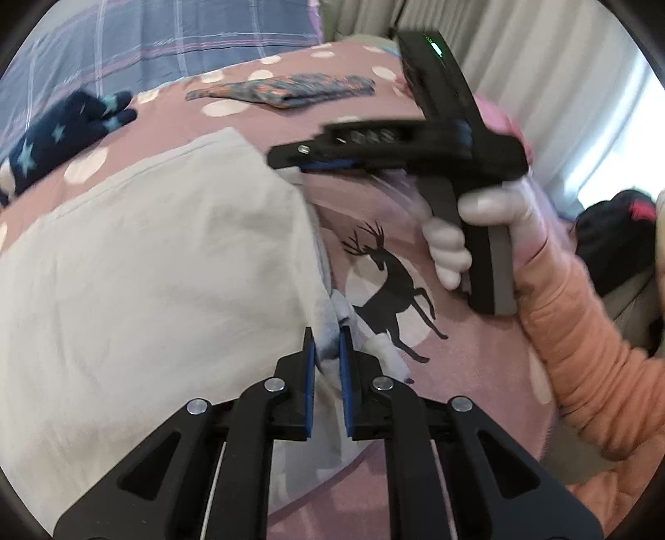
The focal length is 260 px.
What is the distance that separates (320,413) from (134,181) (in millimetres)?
239

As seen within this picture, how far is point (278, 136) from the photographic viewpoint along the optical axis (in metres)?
0.238

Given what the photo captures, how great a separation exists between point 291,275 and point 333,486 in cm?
12.2

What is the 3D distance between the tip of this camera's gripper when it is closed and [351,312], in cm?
2.4

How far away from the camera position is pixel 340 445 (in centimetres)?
10.6

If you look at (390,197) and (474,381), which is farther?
(390,197)

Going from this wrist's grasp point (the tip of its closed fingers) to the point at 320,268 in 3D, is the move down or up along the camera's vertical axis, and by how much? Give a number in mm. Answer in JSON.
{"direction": "up", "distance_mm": 36}

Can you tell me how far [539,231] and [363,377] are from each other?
158mm

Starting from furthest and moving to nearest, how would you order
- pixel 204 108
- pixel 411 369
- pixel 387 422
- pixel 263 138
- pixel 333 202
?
1. pixel 204 108
2. pixel 263 138
3. pixel 333 202
4. pixel 411 369
5. pixel 387 422

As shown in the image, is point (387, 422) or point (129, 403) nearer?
point (387, 422)

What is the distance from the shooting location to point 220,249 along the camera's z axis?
0.490 ft

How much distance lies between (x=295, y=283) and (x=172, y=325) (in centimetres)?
7.6

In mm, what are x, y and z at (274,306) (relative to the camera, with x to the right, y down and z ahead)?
(-31, 20, 139)

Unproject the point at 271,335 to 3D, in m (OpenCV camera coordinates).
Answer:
(-0.031, 0.035, 0.131)

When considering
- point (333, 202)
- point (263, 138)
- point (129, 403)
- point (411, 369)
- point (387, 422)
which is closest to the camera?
point (387, 422)

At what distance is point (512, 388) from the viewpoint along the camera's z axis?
14.6cm

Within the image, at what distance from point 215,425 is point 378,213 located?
18.5cm

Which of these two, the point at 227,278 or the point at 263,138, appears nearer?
the point at 227,278

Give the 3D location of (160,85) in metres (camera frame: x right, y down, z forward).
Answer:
(-0.504, -0.549, 0.480)

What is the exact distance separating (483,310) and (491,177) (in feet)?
0.321

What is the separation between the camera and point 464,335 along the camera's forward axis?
16.4 cm

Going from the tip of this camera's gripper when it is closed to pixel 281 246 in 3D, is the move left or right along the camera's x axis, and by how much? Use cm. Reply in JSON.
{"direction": "left", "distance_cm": 3.0}

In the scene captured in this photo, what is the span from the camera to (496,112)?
1.179 feet

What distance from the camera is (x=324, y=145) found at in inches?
4.97

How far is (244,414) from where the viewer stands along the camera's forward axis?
62mm

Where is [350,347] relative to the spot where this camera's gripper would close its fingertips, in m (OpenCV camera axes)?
(0.009, -0.002, -0.027)

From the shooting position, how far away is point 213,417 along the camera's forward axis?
0.064 meters
